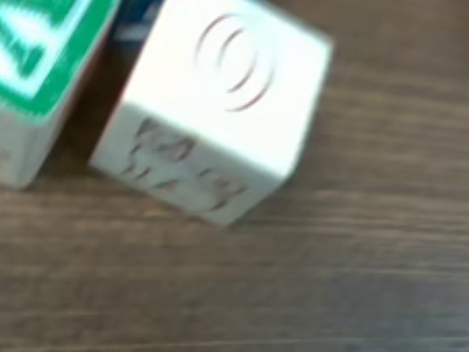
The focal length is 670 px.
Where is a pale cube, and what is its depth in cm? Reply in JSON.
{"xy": [203, 141], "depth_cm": 10.9}
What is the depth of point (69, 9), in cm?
10.5
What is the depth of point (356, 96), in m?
0.160
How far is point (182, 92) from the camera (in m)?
0.109
